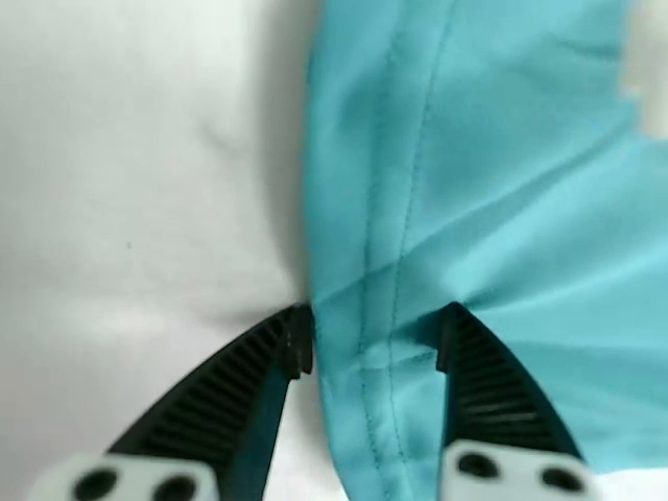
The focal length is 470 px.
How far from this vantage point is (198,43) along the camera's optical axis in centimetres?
9.2

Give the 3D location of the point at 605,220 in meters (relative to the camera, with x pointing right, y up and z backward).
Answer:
(0.068, 0.008, -0.119)

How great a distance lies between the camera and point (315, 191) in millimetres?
109

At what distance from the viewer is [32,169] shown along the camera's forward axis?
0.102 m

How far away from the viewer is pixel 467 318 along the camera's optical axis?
115mm

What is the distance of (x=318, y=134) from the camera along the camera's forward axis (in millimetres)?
103

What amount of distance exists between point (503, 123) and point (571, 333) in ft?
0.210

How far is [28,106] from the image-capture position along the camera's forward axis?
96 millimetres

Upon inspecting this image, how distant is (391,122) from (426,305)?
4.9cm

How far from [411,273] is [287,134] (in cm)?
4.7

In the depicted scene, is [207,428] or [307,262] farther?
[307,262]

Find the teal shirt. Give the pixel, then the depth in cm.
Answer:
(470, 157), 10.9 cm

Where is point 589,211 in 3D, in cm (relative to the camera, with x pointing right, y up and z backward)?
(6.4, 1.0, -11.8)

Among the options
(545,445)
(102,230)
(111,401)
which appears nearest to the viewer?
(545,445)

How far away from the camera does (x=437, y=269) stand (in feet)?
0.395

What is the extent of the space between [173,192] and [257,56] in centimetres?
3.5

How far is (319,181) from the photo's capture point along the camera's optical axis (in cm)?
10.8

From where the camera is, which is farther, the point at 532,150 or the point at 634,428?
the point at 634,428
